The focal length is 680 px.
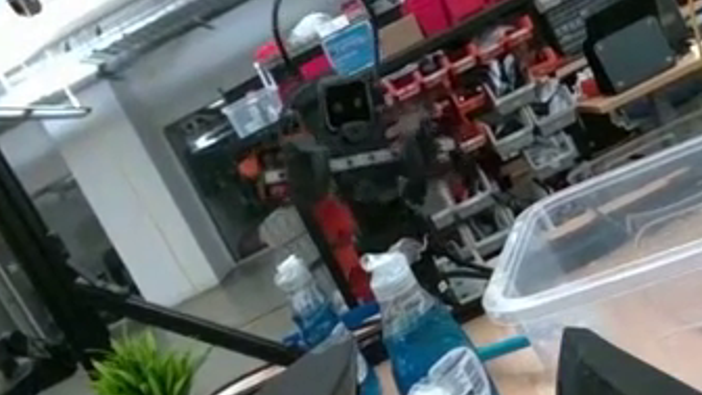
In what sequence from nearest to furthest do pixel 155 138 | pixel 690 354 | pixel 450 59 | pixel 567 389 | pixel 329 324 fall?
pixel 567 389
pixel 690 354
pixel 329 324
pixel 450 59
pixel 155 138

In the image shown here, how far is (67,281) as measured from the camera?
2.504 ft

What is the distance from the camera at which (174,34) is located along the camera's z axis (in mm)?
5408

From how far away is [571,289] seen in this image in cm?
29.5

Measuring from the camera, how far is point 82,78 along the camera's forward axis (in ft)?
18.066

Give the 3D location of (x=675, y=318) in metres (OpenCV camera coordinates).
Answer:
(0.142, 0.053, 0.284)

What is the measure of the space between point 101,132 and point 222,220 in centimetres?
118.8

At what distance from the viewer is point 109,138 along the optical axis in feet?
18.272

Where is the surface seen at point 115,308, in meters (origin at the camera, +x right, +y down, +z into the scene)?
(-0.263, 0.125, 0.765)

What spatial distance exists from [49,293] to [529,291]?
58.8cm

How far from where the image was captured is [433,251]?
0.764 metres

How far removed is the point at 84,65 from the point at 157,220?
1.301m

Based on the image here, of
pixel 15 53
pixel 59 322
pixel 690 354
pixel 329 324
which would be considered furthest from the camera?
pixel 15 53

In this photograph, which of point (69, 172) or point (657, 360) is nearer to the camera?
point (657, 360)

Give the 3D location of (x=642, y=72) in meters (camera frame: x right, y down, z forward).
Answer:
(0.977, -0.418, 2.236)

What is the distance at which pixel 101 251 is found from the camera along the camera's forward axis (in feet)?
18.313

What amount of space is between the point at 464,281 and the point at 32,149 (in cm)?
545.6

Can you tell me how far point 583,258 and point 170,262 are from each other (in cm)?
543.8

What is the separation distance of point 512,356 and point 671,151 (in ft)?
0.865

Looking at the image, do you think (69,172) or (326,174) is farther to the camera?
(69,172)

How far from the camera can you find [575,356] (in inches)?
3.67

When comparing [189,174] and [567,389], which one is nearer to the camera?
[567,389]

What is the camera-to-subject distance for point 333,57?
7.671 ft
